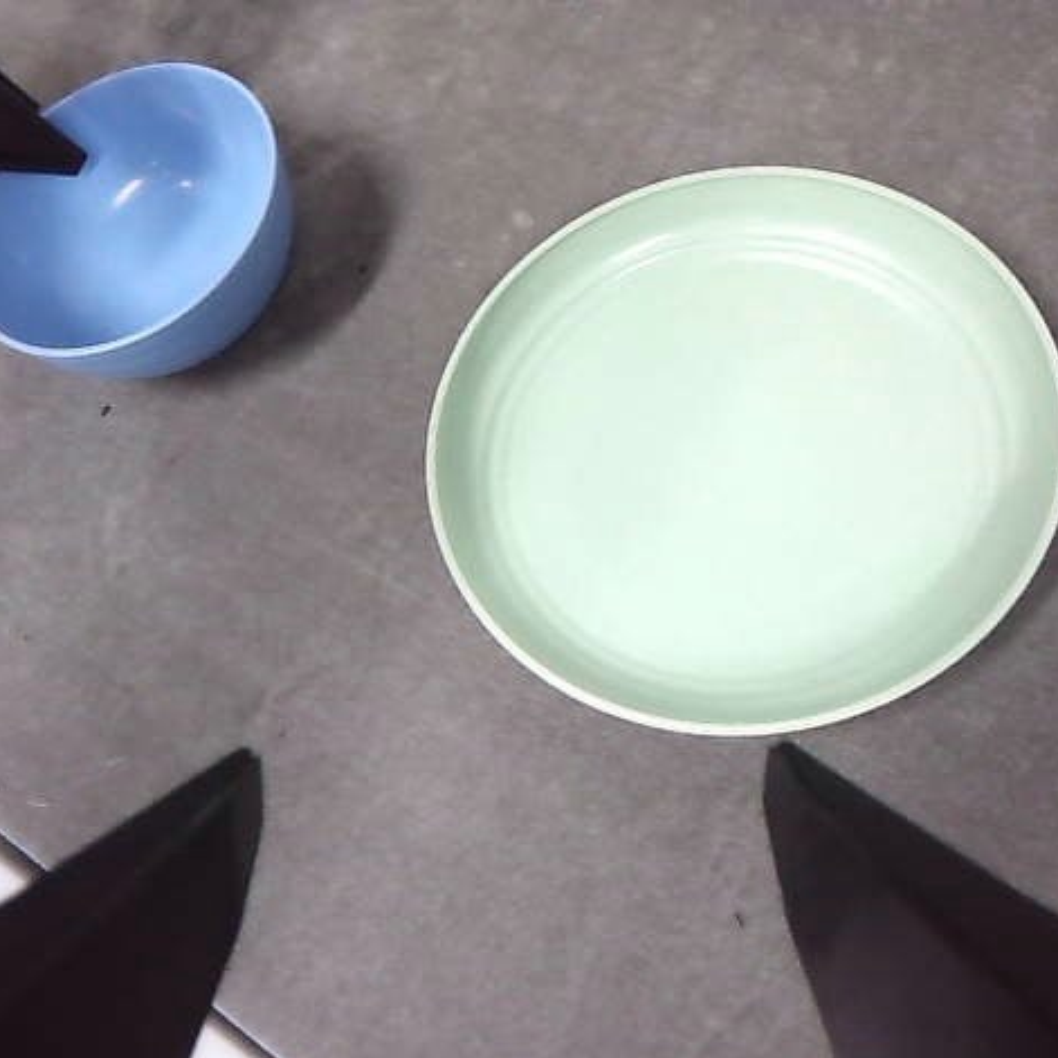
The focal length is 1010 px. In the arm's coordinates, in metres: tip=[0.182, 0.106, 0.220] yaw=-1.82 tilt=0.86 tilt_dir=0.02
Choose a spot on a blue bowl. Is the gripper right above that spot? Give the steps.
Blue bowl: pixel (126, 268)
Where the gripper would land: (709, 926)
Error right in the picture: about -0.231 m
Error up in the picture: about 0.272 m
Picture right, in the arm's axes = (cos(yaw), sin(yaw)) = (cos(-1.82), sin(-1.82)) = (-0.247, -0.969)
Picture up, in the arm's axes = (-sin(yaw), cos(yaw)) = (0.969, -0.247)
Move = error right * picture right + error up * picture up = -0.231 * (-0.247, -0.969) + 0.272 * (0.969, -0.247) = (0.321, 0.157) m
Target = tip + move = (0.182, 0.106) + (0.321, 0.157) = (0.503, 0.263) m
Distance to move = sqrt(0.321^2 + 0.157^2) = 0.357 m
Lined up (within 0.02 m)? 0.357 >= 0.02, so no
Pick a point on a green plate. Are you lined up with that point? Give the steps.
Green plate: pixel (751, 427)
Where the gripper would land: (709, 926)
Error right in the picture: about 0.026 m
Error up in the picture: about 0.160 m
Picture right, in the arm's axes = (cos(yaw), sin(yaw)) = (cos(-1.82), sin(-1.82)) = (-0.247, -0.969)
Picture up, in the arm's axes = (-sin(yaw), cos(yaw)) = (0.969, -0.247)
Move = error right * picture right + error up * picture up = 0.026 * (-0.247, -0.969) + 0.160 * (0.969, -0.247) = (0.149, -0.065) m
Target = tip + move = (0.182, 0.106) + (0.149, -0.065) = (0.331, 0.041) m
Distance to move = sqrt(0.149^2 + (-0.065)^2) = 0.163 m
Lined up (within 0.02 m)? 0.163 >= 0.02, so no
